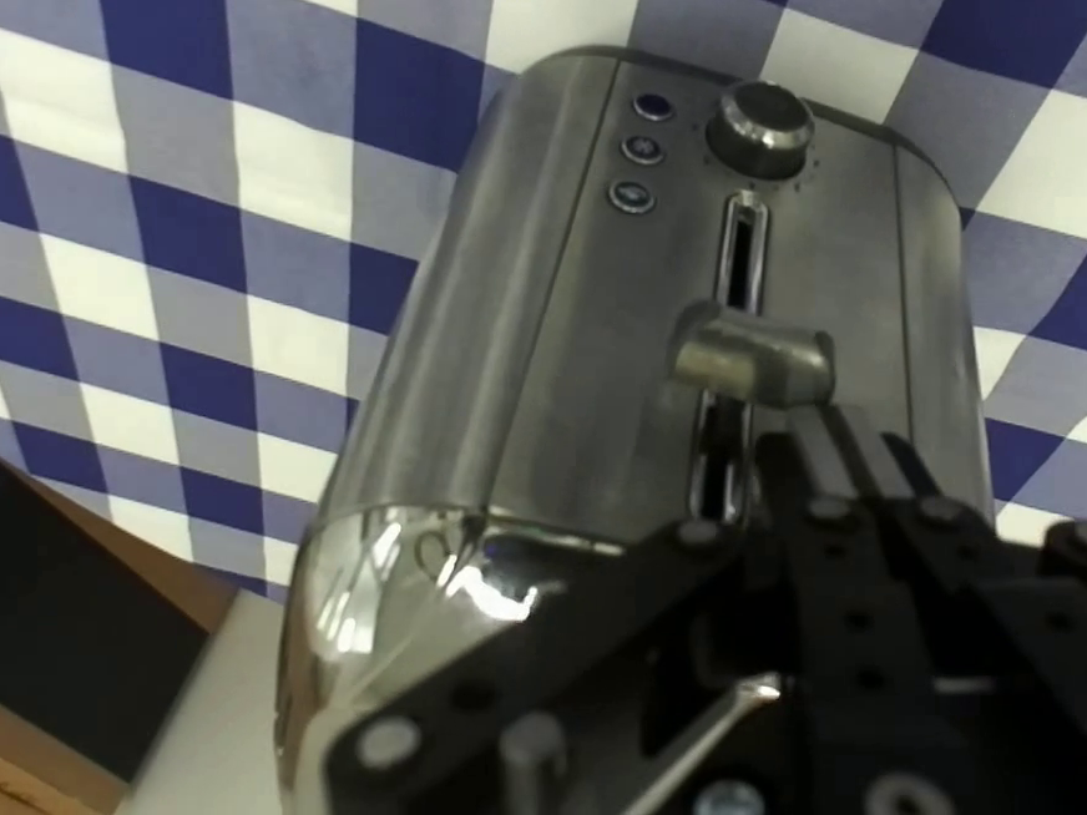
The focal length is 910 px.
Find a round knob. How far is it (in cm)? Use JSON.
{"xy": [762, 128], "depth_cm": 22.0}
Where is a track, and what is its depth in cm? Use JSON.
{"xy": [741, 253], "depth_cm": 20.9}
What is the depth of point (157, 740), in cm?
86.4
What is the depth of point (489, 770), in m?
0.084
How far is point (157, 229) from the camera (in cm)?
34.1
